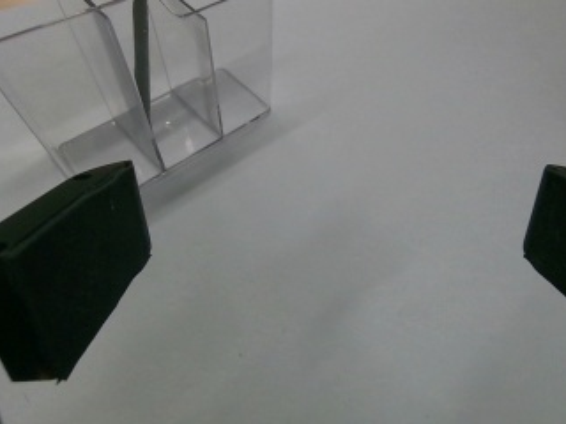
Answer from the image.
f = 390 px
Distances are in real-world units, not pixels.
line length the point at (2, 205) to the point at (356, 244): 0.19 m
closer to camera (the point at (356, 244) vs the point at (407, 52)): The point at (356, 244)
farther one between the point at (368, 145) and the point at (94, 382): The point at (368, 145)
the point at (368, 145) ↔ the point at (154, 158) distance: 0.13 m
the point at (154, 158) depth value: 0.22 m
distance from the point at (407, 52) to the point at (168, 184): 0.21 m
